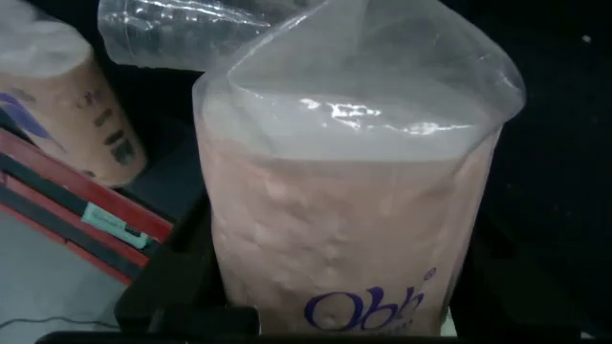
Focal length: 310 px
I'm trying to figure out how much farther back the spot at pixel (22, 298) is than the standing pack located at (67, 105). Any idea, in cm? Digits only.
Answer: 80.6
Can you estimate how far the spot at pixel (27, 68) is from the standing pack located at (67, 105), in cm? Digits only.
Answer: 4.5
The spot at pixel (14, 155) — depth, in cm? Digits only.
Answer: 44.8
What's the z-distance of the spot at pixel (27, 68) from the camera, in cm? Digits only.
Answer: 25.5
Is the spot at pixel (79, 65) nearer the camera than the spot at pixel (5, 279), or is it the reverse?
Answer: spot at pixel (79, 65)
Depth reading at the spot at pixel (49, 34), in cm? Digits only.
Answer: 27.4
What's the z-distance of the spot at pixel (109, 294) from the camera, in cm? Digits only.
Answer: 114.1
